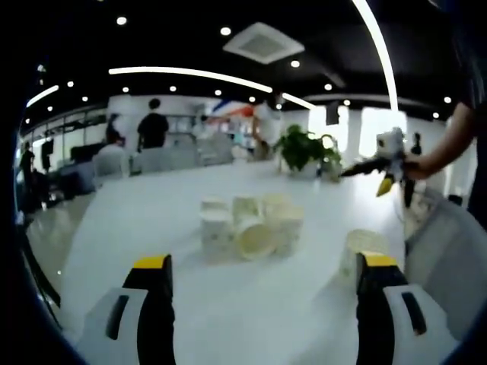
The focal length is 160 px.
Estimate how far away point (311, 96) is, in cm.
441.7
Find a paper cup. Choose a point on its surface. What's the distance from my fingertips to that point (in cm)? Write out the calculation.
Where the fingertips would meet: at (256, 249), depth ≈ 12.4 cm
Paper cup: at (254, 239), depth ≈ 27.3 cm
Ahead = object depth − fingertip depth = 27.3 − 12.4 = 14.9 cm
Right of the fingertips ≈ -0.6 cm
Down from the fingertips ≈ 4.3 cm
Distance = √(ahead² + right² + down²) = √(14.9² + (-0.6)² + 4.3²) = 15.5 cm
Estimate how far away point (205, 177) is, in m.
0.861
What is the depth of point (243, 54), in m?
2.052
